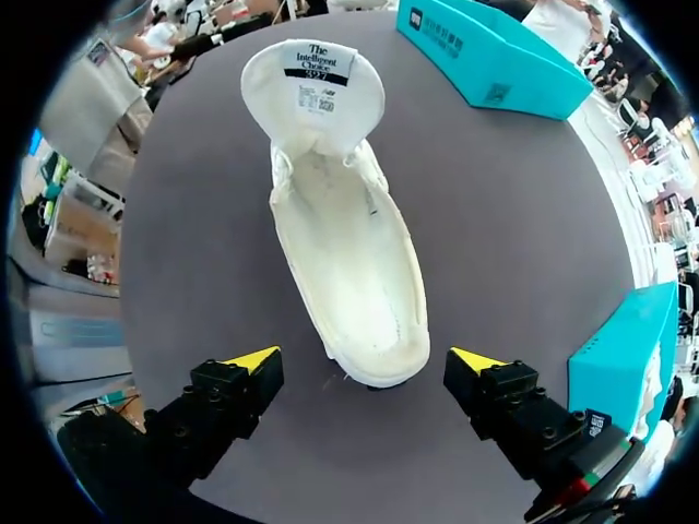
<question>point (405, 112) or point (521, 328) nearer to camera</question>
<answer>point (521, 328)</answer>
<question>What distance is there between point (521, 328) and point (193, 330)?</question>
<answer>15.2 inches</answer>
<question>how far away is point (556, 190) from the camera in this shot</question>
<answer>9.9 inches</answer>
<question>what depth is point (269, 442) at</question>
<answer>7.5 inches</answer>
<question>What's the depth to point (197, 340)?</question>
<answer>8.2 inches</answer>
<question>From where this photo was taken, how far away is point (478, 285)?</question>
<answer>8.9 inches</answer>
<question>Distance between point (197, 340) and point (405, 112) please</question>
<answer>15.7 inches</answer>
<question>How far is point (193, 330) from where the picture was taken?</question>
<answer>8.3 inches</answer>
